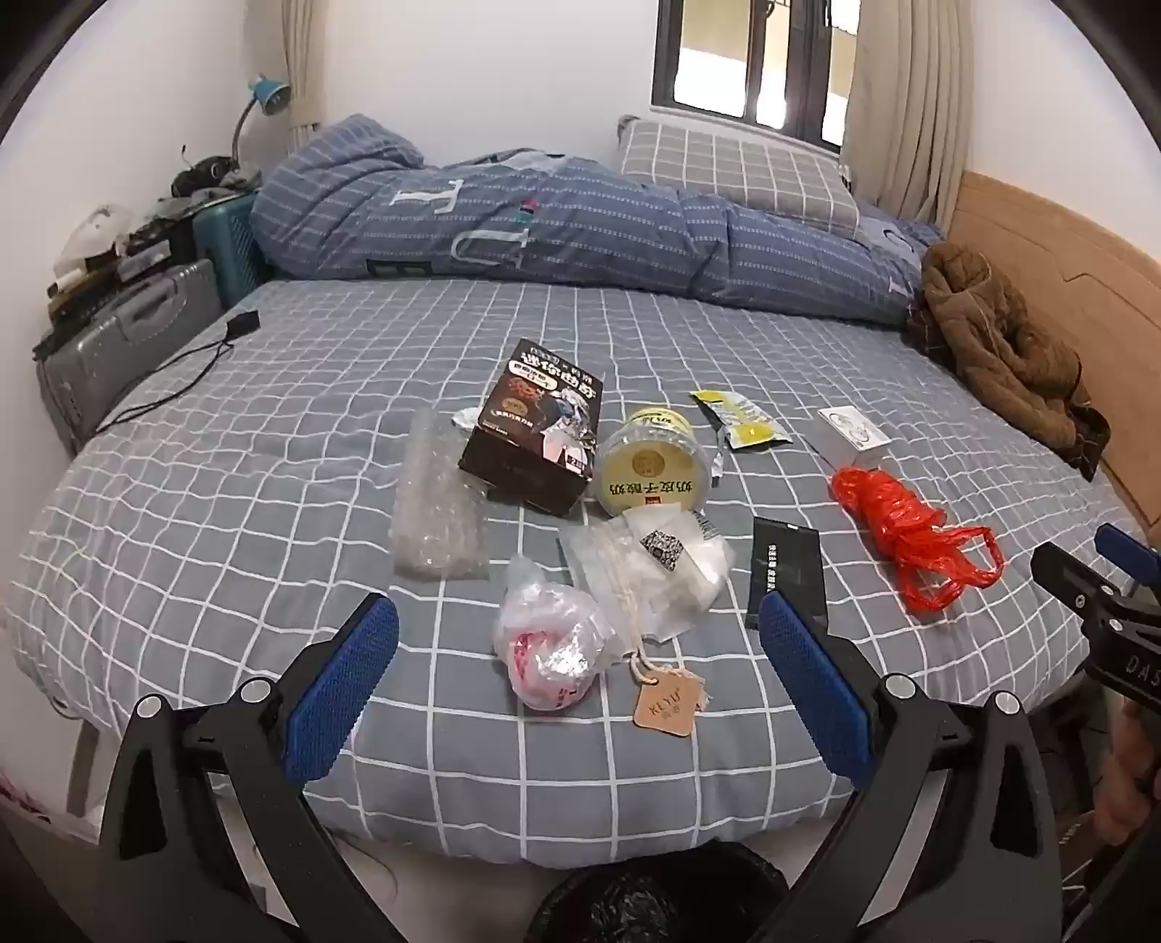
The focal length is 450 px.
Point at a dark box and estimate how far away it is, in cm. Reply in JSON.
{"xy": [538, 429], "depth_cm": 32.2}
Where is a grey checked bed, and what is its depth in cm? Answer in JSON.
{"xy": [291, 508], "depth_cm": 31.4}
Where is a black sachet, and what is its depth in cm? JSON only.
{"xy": [788, 574], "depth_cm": 30.4}
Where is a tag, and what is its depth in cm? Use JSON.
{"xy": [667, 703], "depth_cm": 22.7}
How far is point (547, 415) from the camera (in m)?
0.338
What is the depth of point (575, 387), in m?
0.391
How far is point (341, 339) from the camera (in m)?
0.595
